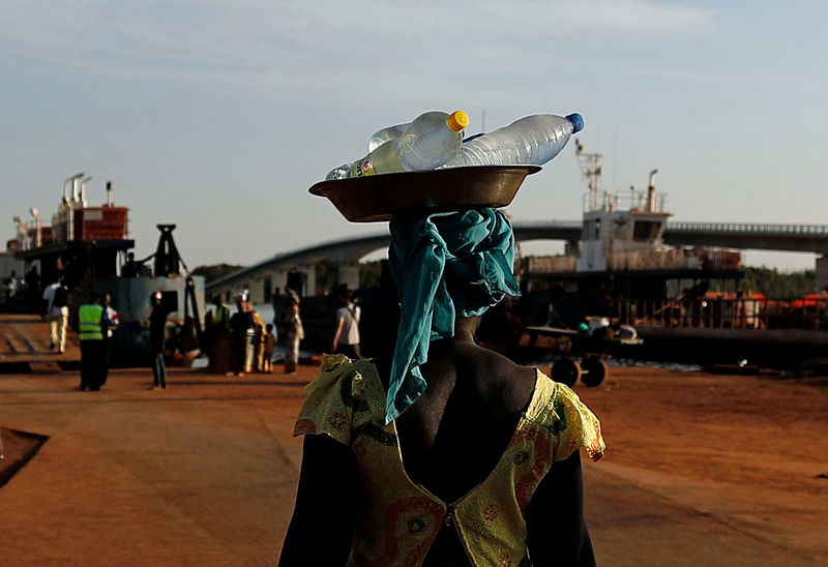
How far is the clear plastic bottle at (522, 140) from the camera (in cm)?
256.6
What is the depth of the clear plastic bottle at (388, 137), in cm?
262.7
